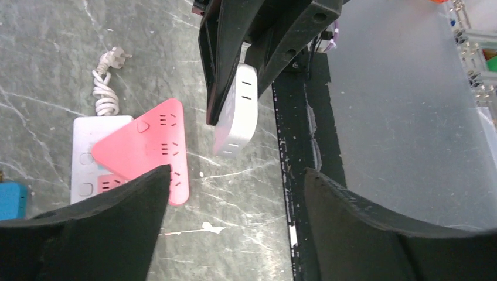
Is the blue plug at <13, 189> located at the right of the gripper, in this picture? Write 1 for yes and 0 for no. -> 0
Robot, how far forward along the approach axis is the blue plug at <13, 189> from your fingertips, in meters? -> I'd say 0.073 m.
